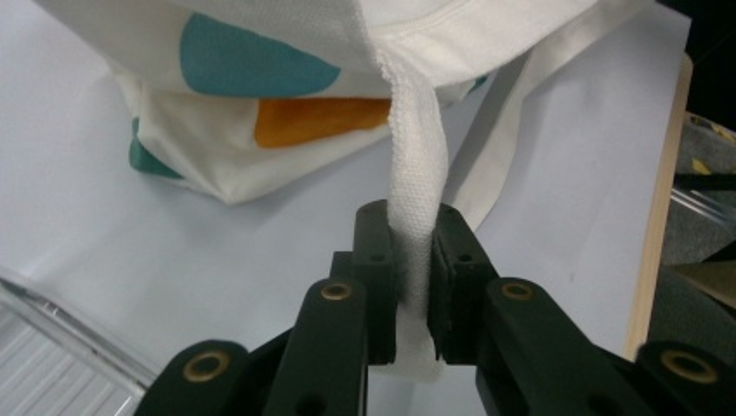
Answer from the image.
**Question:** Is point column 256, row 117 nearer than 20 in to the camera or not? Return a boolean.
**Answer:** true

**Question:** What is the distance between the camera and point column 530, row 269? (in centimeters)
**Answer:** approx. 21.0 cm

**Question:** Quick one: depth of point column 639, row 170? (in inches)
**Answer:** approx. 10.3 in

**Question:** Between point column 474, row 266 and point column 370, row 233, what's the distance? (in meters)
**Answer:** approx. 0.026 m

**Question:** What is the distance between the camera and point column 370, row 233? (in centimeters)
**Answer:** approx. 9.1 cm

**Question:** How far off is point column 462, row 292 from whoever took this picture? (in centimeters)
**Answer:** approx. 7.6 cm

